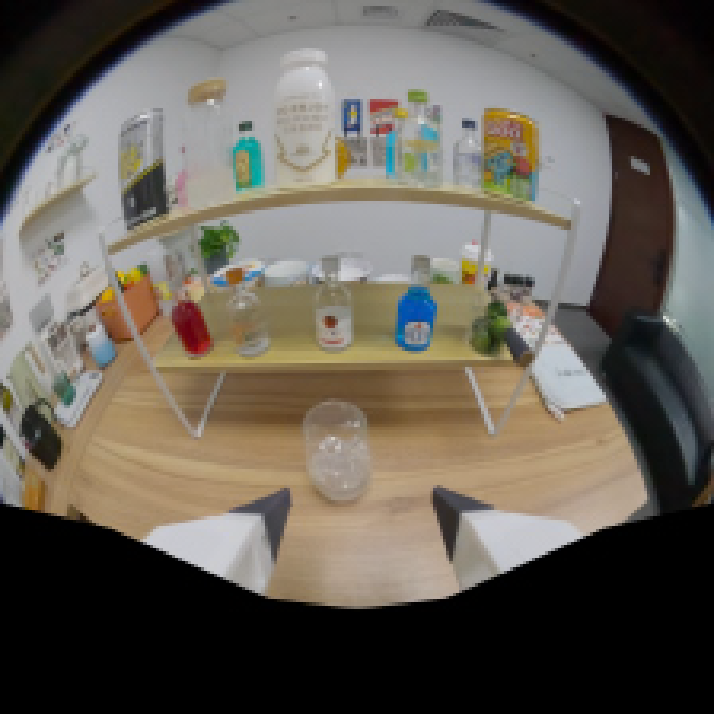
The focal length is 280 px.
From the viewpoint, point (457, 374) is farther than point (415, 451) by approximately one hundred twenty millimetres.
From where the picture was taken, point (444, 132) is about one thousand three hundred seventy-three millimetres away.
Of point (368, 396) and point (380, 323), the more remote from the camera is point (368, 396).
